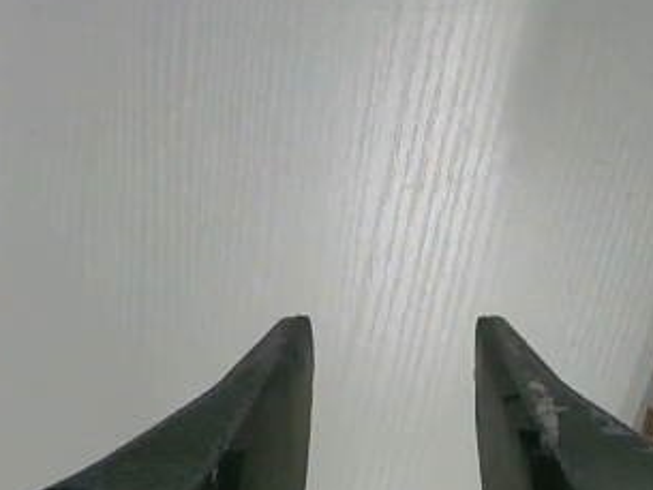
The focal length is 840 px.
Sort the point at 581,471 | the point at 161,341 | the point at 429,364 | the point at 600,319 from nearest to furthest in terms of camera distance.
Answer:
1. the point at 581,471
2. the point at 600,319
3. the point at 429,364
4. the point at 161,341

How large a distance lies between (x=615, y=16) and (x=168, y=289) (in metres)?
0.199

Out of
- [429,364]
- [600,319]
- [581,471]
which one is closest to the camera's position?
[581,471]

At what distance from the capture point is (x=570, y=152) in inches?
10.98

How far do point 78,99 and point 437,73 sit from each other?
0.140 metres

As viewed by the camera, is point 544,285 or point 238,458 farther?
point 544,285

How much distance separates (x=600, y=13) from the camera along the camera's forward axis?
262 millimetres

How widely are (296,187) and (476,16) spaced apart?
9.1cm

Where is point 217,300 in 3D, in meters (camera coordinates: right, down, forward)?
(-0.043, 0.022, 0.338)

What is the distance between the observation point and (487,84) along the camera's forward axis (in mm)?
280

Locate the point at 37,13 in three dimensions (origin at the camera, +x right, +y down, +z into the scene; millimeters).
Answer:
(-108, -87, 321)

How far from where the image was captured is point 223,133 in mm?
314

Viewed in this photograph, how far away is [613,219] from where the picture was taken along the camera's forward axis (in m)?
0.282

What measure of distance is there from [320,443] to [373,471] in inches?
0.97

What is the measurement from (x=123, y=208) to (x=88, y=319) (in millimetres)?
54

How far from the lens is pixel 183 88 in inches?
12.33

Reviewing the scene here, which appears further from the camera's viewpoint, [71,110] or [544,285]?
[71,110]

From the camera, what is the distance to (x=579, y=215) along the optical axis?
0.285m

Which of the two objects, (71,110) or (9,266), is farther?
(9,266)

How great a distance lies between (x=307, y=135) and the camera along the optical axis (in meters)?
0.305

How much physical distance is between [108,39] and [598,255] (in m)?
0.196

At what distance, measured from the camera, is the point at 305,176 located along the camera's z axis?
12.21 inches

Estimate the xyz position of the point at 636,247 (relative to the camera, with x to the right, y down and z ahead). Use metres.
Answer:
(0.108, 0.001, 0.282)
